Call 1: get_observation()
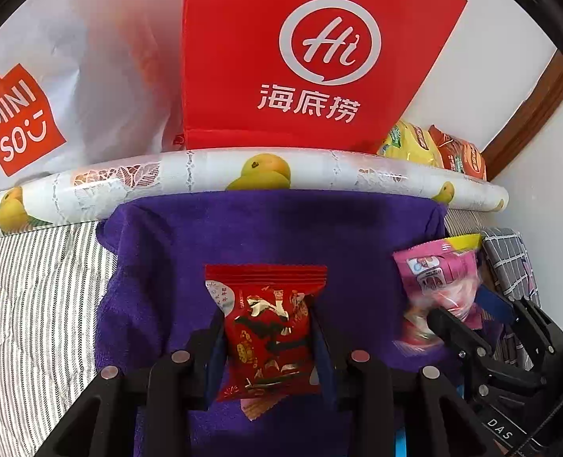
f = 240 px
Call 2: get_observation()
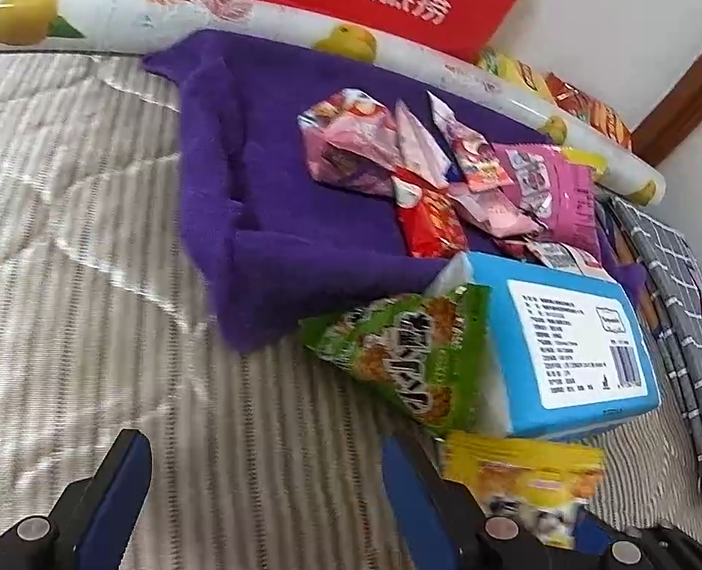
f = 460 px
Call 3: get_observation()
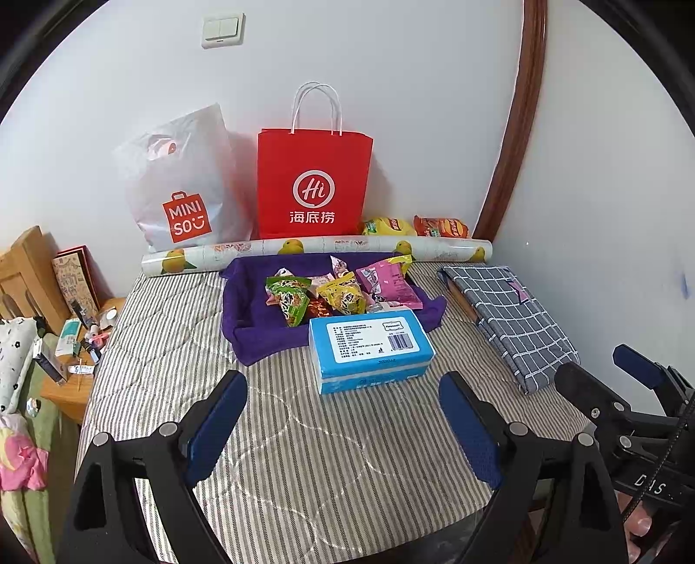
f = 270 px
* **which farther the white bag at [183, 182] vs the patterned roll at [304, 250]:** The patterned roll
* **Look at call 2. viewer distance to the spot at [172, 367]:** 18.1 centimetres
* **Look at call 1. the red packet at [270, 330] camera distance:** 9.0 centimetres
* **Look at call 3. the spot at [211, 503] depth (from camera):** 20.2 centimetres
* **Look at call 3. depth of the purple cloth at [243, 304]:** 42.3 centimetres
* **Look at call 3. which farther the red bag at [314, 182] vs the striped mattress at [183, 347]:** The red bag
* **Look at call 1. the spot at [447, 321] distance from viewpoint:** 12.0 centimetres
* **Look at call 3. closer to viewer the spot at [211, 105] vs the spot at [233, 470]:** The spot at [233, 470]
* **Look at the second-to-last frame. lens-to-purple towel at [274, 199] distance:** 25.4 centimetres
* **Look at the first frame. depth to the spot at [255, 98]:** 18.9 centimetres
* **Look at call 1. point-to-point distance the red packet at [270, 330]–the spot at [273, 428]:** 10.4 centimetres
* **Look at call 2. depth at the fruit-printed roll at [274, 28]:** 30.0 centimetres
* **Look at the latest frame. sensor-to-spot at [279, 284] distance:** 38.9 centimetres
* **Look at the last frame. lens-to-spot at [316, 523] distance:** 20.7 centimetres
